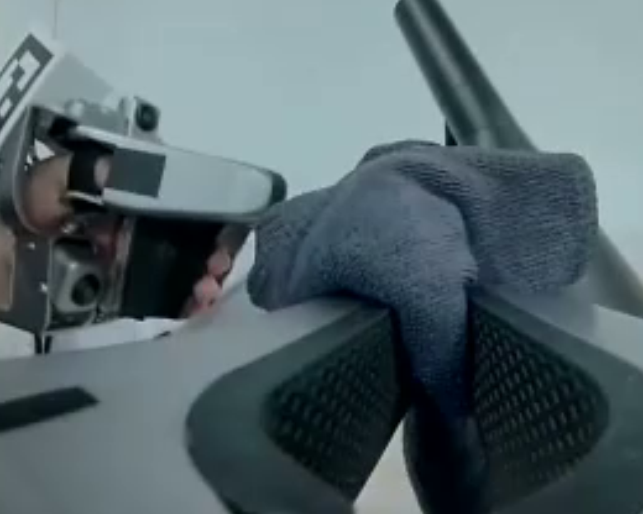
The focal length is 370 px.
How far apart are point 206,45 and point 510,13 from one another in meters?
1.23

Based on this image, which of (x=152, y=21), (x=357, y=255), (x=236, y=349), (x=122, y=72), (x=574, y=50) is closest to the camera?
(x=236, y=349)

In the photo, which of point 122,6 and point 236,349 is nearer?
point 236,349

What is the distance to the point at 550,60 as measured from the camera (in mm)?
881

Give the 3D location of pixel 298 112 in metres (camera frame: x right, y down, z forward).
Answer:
(-0.103, -0.511, 1.320)

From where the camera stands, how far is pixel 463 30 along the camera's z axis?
0.97m

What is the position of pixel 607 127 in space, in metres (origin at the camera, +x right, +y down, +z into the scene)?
(0.864, -0.337, 0.876)

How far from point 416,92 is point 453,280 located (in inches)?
45.98

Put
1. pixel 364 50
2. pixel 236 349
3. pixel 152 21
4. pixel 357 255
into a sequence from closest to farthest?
pixel 236 349 < pixel 357 255 < pixel 364 50 < pixel 152 21

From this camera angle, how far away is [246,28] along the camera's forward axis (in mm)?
1313

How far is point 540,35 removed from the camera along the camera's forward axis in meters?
0.87

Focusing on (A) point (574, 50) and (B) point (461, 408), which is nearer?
(B) point (461, 408)

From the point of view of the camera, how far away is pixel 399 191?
10.4 cm

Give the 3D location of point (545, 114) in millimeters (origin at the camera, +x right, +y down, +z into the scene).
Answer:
(680, -400, 949)

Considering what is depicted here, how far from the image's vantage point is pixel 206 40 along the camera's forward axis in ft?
4.63

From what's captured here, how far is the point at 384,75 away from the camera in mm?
1135

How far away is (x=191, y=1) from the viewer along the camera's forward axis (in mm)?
1395

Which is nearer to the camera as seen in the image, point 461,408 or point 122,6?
point 461,408

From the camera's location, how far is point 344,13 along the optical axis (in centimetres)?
112.2

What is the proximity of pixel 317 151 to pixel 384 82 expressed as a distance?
351mm

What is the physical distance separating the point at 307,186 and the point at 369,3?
0.70 meters

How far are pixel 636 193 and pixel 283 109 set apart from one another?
1.27 m

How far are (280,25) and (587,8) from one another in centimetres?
111.8
